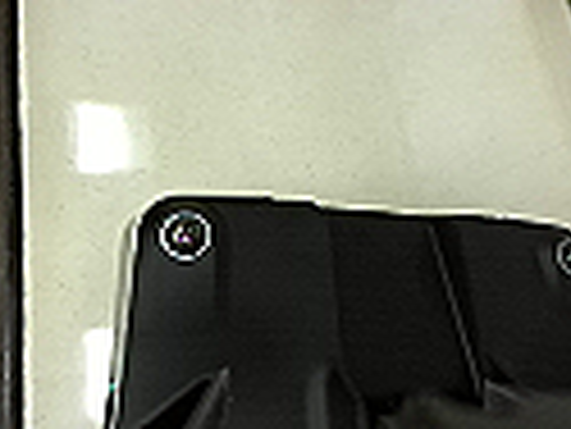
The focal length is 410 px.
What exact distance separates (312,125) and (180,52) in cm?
30.7

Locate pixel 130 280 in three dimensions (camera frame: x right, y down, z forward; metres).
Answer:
(-0.182, 0.078, 0.487)

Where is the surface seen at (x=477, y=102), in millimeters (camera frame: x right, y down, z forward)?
(485, -284, 1045)

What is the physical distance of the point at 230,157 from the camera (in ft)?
2.658

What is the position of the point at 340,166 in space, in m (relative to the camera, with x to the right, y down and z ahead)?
(0.116, -0.102, 0.877)

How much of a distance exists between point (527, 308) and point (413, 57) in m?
0.691

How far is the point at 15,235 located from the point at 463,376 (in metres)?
0.692

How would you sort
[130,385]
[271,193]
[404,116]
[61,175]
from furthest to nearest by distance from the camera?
[404,116]
[271,193]
[61,175]
[130,385]

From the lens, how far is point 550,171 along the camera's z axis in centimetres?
105.2

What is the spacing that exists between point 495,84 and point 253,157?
701mm

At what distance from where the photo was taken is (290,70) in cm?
90.4

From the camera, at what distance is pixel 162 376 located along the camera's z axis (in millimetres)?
470

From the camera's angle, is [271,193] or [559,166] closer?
[271,193]

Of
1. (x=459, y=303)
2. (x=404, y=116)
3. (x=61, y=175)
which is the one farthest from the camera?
(x=404, y=116)

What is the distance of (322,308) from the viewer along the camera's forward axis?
502mm

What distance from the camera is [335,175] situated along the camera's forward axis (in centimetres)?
86.9

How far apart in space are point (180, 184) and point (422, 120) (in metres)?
0.582

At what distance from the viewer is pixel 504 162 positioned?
1019mm

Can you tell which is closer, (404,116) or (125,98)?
(125,98)

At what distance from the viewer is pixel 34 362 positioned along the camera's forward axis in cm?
62.4

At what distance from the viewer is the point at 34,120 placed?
0.712 metres

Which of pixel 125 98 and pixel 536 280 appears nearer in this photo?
pixel 536 280

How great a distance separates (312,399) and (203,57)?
2.249ft
